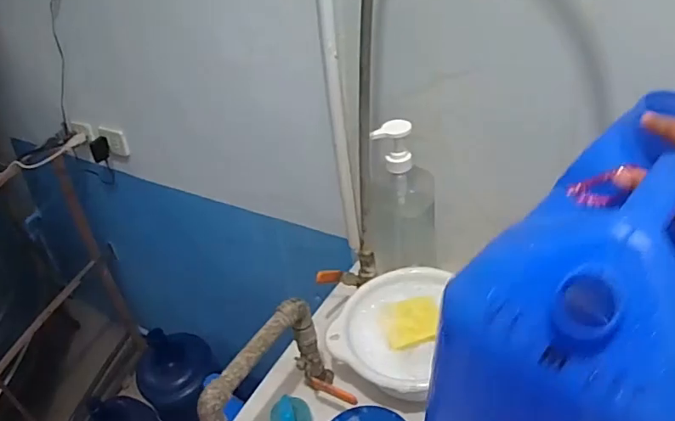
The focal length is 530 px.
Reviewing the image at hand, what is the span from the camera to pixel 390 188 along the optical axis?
2.391ft

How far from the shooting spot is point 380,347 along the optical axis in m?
0.667

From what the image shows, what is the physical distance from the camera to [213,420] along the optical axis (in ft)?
1.646

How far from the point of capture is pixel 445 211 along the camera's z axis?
73.6 centimetres

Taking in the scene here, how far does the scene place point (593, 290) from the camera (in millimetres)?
216

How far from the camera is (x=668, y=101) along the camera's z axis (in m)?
0.356

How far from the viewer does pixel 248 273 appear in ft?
3.830

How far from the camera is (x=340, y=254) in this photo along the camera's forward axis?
3.102 ft

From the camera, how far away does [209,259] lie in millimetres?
1241
